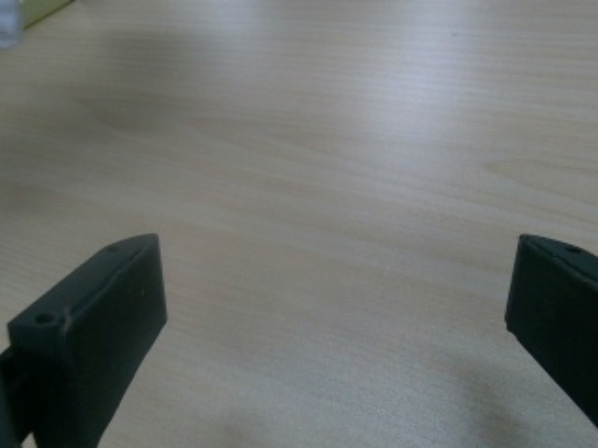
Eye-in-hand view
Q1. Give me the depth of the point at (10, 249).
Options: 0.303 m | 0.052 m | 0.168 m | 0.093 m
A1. 0.168 m

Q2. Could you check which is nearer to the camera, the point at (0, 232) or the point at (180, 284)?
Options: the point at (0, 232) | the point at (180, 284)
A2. the point at (180, 284)

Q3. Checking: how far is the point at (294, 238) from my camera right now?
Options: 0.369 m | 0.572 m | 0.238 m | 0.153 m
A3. 0.153 m

